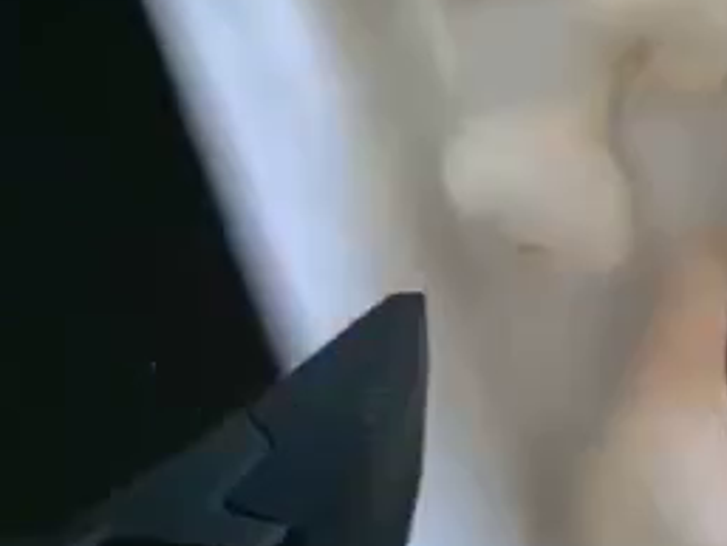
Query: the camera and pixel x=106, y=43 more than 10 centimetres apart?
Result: Yep.
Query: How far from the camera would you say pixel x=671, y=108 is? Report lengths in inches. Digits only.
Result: 6.3
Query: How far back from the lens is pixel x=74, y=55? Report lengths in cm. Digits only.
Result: 22.2
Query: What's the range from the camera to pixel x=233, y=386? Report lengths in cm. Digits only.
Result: 21.4
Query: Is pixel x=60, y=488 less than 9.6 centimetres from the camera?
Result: Nope.
